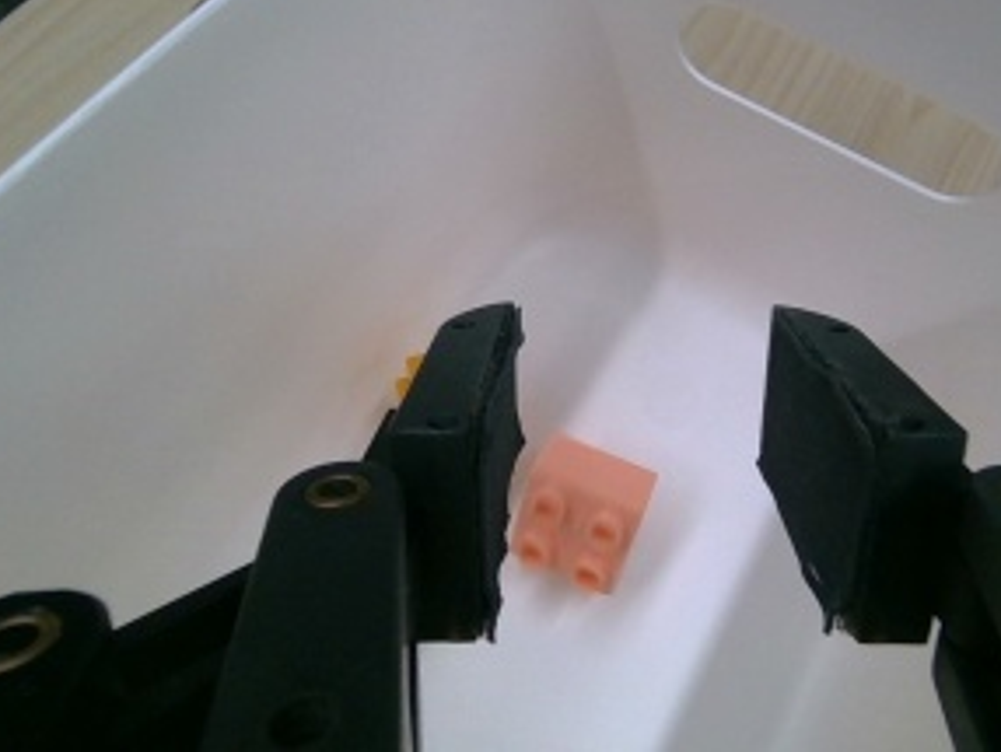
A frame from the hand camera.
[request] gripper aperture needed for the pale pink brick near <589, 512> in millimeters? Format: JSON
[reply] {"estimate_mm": 32}
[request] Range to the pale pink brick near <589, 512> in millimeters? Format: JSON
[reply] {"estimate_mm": 214}
